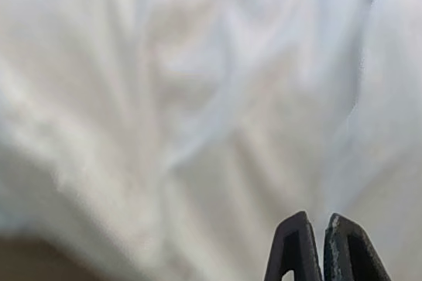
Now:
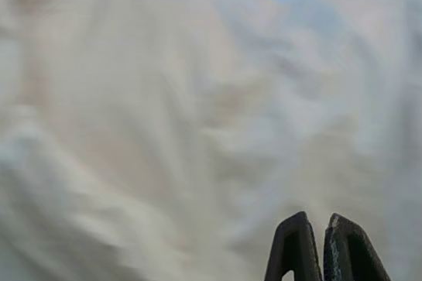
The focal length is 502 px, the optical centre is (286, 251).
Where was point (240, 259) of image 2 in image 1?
[179, 183]
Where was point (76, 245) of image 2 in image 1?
[9, 159]
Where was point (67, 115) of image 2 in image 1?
out of view
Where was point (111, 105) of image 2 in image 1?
[49, 12]
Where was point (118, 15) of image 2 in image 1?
out of view
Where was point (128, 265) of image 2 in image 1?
[63, 183]
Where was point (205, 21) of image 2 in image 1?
out of view
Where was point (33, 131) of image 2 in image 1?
out of view
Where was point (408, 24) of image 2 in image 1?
out of view
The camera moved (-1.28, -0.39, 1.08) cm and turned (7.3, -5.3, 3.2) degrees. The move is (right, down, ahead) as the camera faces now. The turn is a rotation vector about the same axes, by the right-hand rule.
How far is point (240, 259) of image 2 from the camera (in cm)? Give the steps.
Match in image 1: (179, 183)
Lens distortion: small
Without the rotation = (179, 183) rotated by (-7.3, 5.3, -3.2) degrees = (226, 253)
Parallax in x = 226 - 240 = -14 px
Pixels from centre = 226 - 286 = -60 px
Depth = (focal length * move right - pixels from centre * move ahead) / parallax = (502 * (-1.28) - (-60) * 1.08) / (-14) = (-642.56 - (-64.8)) / (-14) = -577.76 / (-14) = 41.3 cm
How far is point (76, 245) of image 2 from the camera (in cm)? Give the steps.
Match in image 1: (9, 159)
Lens distortion: small
Without the rotation = (9, 159) rotated by (-7.3, 5.3, -3.2) degrees = (67, 240)
Parallax in x = 67 - 76 = -9 px, too small to triangulate
Depth: about 39.4 cm
